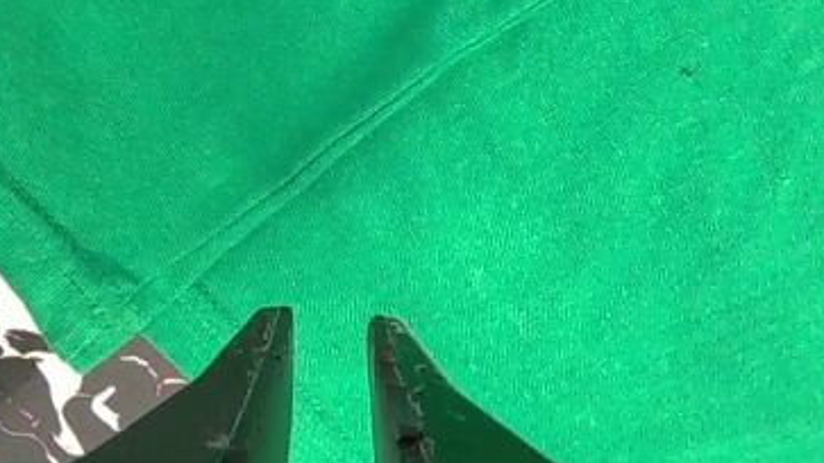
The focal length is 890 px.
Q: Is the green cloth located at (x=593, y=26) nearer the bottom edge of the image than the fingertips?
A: no
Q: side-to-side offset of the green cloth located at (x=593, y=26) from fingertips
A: 4.6 cm to the right
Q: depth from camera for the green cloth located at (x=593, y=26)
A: approximately 15.6 cm
